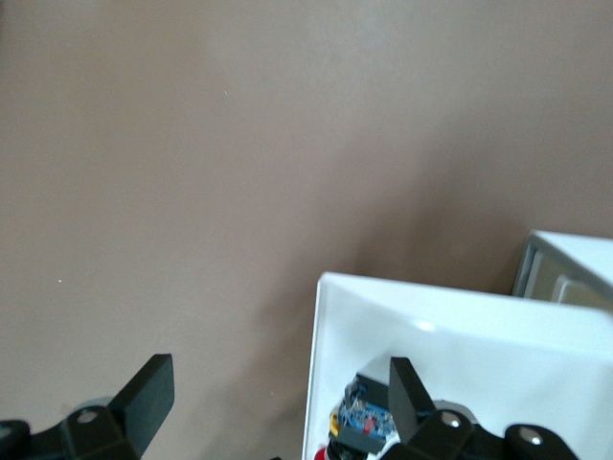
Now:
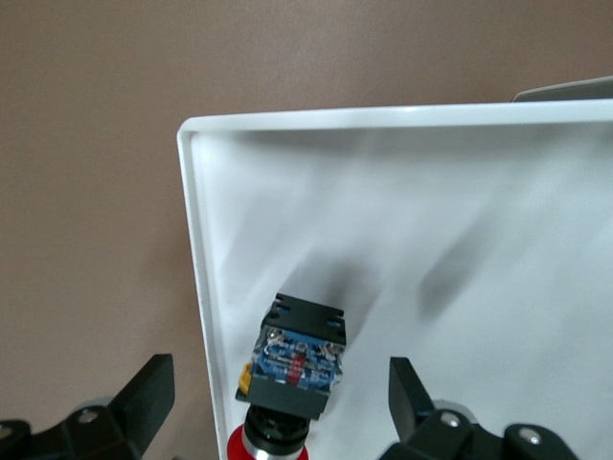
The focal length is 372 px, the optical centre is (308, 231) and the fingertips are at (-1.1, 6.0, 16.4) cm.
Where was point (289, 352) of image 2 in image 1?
[367, 415]
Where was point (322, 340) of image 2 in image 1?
[387, 410]
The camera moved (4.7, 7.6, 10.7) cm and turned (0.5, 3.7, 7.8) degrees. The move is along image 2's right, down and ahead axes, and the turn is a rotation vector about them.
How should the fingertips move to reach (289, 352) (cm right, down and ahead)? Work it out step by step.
Match in image 1: (367, 415)
Lens distortion: small
Without the rotation = (367, 415) rotated by (-0.5, -3.7, -7.8) degrees = (367, 409)
Shift in x = 367 - 289 = 78 px
Pixels from centre = 367 - 308 = 59 px
Depth = (focal length * move right - pixels from centre * move ahead) / shift = (372 * 4.7 - 59 * 10.7) / 78 = (1748.4 - 631.3) / 78 = 1117.1 / 78 = 14.3 cm
Right of the camera = (x - centre x) * depth / focal length = (289 - 308) * 14.3 / 372 = -0.7 cm
Down from the camera = (y - centre y) * depth / focal length = (352 - 231) * 14.3 / 372 = 4.7 cm
Offset = (right, down, depth) - fingertips = (-0.7, 4.7, 14.3) - (-1.1, 6.0, 16.4) = (0.4, -1.3, -2.1) cm
Between the fingers? maybe
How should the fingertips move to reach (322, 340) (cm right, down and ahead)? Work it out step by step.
Match in image 1: (387, 410)
Lens distortion: small
Without the rotation = (387, 410) rotated by (-0.5, -3.7, -7.8) degrees = (386, 401)
Shift in x = 386 - 322 = 64 px
Pixels from centre = 386 - 308 = 78 px
Depth = (focal length * move right - pixels from centre * move ahead) / shift = (372 * 4.7 - 78 * 10.7) / 64 = (1748.4 - 834.6) / 64 = 913.8 / 64 = 14.3 cm
Right of the camera = (x - centre x) * depth / focal length = (322 - 308) * 14.3 / 372 = 0.5 cm
Down from the camera = (y - centre y) * depth / focal length = (340 - 231) * 14.3 / 372 = 4.2 cm
Offset = (right, down, depth) - fingertips = (0.5, 4.2, 14.3) - (-1.1, 6.0, 16.4) = (1.6, -1.8, -2.1) cm
Between the fingers? no
